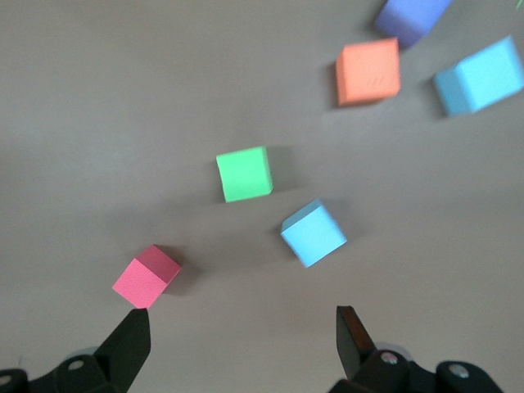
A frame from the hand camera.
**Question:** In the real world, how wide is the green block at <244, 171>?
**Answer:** Approximately 0.063 meters

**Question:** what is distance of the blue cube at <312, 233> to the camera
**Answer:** Approximately 0.413 meters

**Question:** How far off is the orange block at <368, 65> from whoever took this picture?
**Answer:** Approximately 0.372 meters

